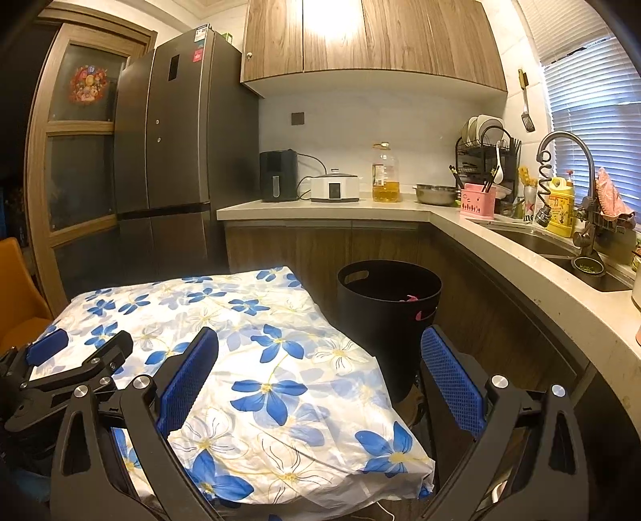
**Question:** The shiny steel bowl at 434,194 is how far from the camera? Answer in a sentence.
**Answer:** From the lens, the shiny steel bowl at 434,194 is about 1.211 meters away.

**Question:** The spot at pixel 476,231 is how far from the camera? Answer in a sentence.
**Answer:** From the lens, the spot at pixel 476,231 is about 0.537 meters away.

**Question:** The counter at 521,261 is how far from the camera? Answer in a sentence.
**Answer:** From the lens, the counter at 521,261 is about 0.315 meters away.

